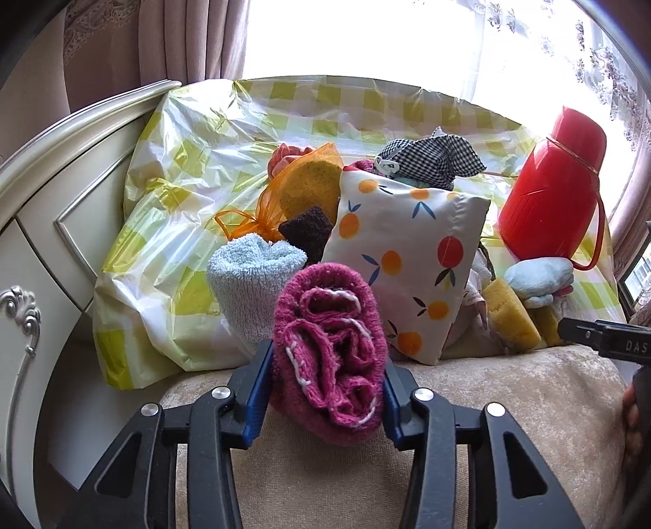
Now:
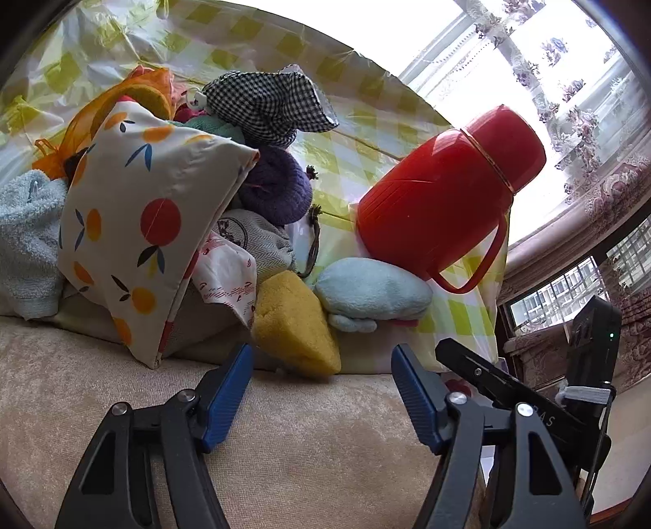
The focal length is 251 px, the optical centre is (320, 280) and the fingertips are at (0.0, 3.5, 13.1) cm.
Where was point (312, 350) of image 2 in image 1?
[528, 323]
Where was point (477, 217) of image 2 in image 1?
[581, 205]
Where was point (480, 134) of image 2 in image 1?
[561, 137]
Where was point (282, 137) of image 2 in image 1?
[449, 183]
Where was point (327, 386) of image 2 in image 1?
[535, 353]
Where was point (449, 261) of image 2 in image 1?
[574, 248]
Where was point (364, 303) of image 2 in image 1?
[541, 282]
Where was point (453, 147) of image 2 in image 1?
[548, 155]
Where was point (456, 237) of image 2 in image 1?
[573, 227]
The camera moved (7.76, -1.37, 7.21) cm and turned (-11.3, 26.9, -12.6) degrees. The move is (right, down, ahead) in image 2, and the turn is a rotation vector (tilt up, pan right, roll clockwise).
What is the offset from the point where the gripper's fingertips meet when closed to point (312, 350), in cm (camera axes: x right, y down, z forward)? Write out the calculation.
Match in image 1: (528, 323)
Lens distortion: too large to triangulate
Depth by eye ≈ 13.9 cm
Right of the camera = (x - centre x) × depth / focal length = (312 - 320) × 13.9 / 251 = -0.4 cm
Down from the camera = (y - centre y) × depth / focal length = (350 - 280) × 13.9 / 251 = 3.9 cm
Offset = (right, down, depth) - fingertips = (-0.4, 3.9, 13.9) - (0.0, 3.5, 13.1) = (-0.4, 0.4, 0.8) cm
Would closing now pinch that exact spot? maybe
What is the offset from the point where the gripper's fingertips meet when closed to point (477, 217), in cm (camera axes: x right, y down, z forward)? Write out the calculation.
Match in image 1: (581, 205)
Lens distortion: too large to triangulate
Depth by eye ≈ 20.4 cm
Right of the camera ≈ 15.1 cm
Down from the camera ≈ -6.1 cm
Offset = (right, down, depth) - fingertips = (15.1, -6.1, 20.4) - (0.0, 3.5, 13.1) = (15.1, -9.6, 7.3) cm
Would closing now pinch that exact spot? no
